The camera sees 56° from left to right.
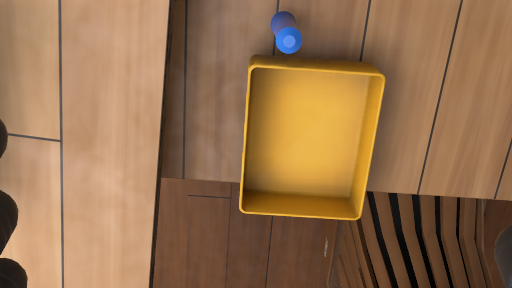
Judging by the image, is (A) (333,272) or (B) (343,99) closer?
(B) (343,99)

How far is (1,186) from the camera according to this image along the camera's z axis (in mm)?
455

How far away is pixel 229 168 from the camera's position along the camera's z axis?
53.8 cm

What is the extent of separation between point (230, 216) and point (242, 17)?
3.436 ft

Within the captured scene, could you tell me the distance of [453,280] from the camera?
95.9 centimetres

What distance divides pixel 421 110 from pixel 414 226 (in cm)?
58.8

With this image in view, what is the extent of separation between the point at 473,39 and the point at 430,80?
0.057m

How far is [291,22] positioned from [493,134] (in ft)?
0.877

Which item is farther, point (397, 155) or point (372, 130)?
point (397, 155)

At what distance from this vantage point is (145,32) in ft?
1.312

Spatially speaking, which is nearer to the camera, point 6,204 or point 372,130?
point 6,204

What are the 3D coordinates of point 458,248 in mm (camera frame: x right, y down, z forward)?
(428, 221, 1008)

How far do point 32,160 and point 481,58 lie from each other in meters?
0.455

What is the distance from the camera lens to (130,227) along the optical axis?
472 millimetres

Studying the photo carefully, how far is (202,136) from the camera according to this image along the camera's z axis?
523mm

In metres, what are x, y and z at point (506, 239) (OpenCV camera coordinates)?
(0.068, 0.026, 0.129)

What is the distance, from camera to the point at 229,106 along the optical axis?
51.0 cm

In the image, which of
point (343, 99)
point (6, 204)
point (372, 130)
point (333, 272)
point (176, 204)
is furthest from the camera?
point (176, 204)

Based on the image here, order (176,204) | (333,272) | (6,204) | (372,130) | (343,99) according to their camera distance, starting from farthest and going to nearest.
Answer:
(176,204) → (333,272) → (343,99) → (372,130) → (6,204)

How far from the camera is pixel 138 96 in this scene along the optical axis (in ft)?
1.381

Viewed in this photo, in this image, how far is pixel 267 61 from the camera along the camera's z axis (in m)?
0.457

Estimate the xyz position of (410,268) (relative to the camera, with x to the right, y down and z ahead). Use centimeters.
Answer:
(32.1, 25.8, 99.0)

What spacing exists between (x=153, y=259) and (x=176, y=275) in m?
1.100
